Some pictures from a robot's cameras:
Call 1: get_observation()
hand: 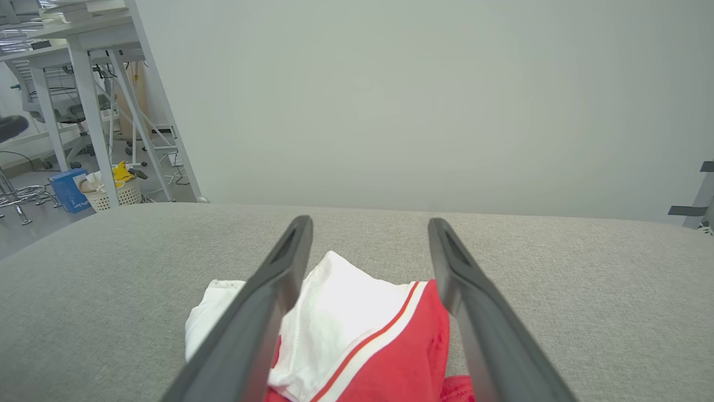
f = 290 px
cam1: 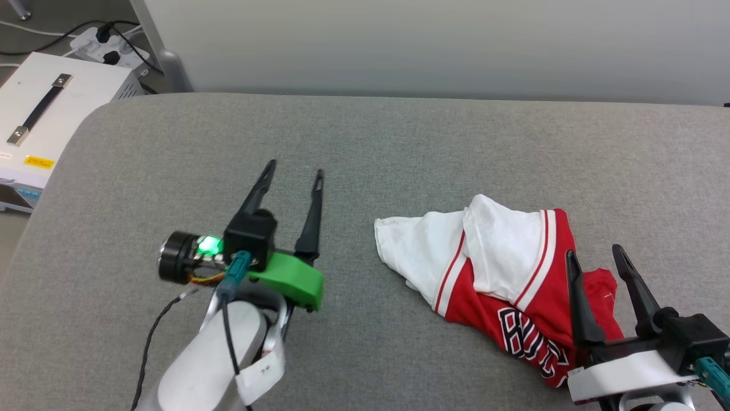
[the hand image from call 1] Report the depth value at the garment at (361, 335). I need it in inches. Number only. 7.7
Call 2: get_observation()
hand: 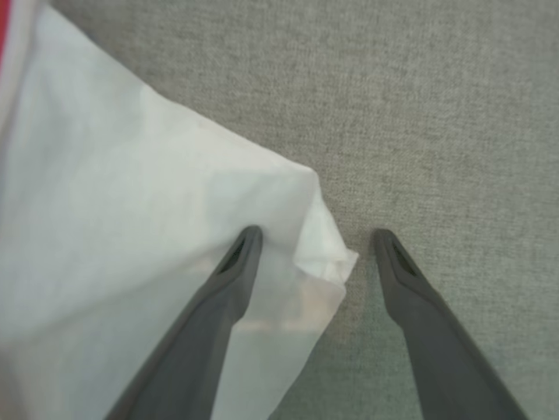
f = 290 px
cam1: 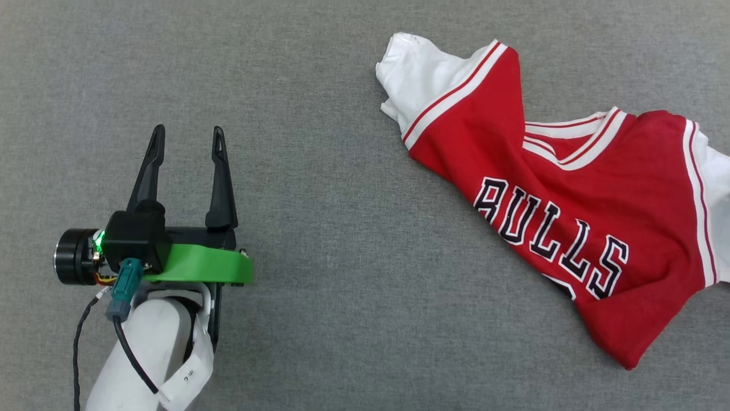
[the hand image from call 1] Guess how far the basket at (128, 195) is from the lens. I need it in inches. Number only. 54.1
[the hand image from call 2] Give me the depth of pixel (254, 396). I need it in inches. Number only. 3.9
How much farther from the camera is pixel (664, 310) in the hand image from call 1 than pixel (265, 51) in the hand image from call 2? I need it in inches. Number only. 6.3
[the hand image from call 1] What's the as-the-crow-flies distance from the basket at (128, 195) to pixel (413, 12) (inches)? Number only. 59.4
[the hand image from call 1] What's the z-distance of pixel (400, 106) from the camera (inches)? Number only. 23.0
